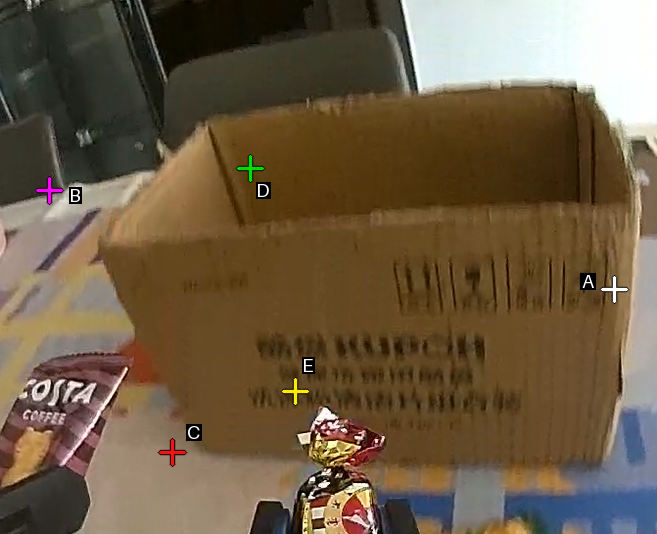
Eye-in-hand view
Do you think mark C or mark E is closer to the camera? mark E
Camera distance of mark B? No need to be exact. around 89 cm
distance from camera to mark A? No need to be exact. around 21 cm
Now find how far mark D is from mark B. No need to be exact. around 65 cm
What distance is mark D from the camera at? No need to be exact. around 38 cm
